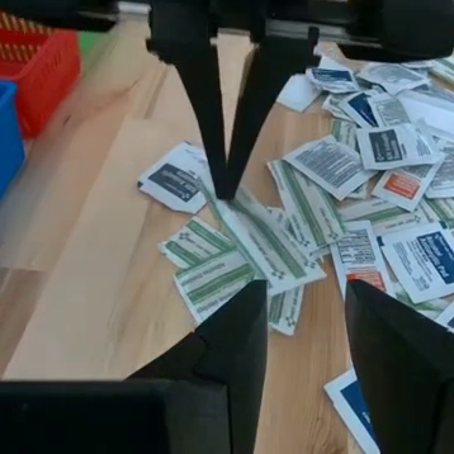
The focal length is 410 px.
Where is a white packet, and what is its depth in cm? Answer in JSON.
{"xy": [434, 265], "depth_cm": 25.9}
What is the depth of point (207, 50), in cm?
16.5
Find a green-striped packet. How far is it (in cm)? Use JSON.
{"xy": [211, 282], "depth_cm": 24.3}
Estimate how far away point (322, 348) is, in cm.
22.3
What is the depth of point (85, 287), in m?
0.24
